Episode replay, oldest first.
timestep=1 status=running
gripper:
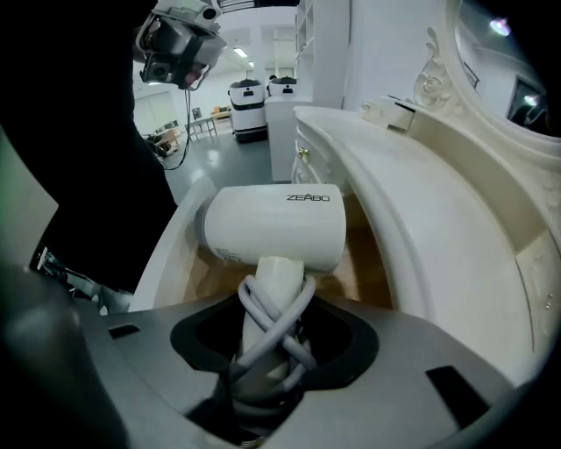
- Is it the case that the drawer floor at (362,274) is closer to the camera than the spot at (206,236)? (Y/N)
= N.
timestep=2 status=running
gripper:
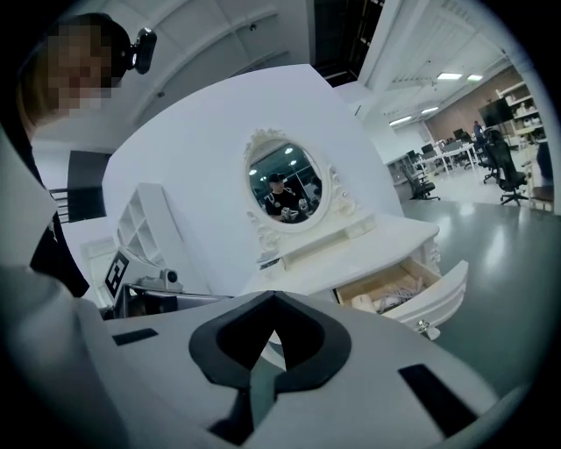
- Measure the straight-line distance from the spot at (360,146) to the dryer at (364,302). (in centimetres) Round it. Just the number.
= 87
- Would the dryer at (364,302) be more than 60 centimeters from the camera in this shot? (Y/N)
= N.
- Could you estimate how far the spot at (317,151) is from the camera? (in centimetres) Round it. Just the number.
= 74
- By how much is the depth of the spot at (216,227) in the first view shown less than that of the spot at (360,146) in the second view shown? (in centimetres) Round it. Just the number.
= 59
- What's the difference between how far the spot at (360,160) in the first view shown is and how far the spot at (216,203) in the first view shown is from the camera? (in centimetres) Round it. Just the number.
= 4
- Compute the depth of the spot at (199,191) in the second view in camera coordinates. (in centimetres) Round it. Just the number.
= 92
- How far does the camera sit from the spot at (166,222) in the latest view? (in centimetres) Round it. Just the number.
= 96
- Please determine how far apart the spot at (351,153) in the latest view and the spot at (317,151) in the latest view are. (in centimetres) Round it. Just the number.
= 22
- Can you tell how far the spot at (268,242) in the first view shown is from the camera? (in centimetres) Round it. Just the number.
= 10
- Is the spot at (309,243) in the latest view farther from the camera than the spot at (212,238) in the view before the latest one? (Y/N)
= Y.
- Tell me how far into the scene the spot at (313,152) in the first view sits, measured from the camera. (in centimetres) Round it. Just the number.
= 29
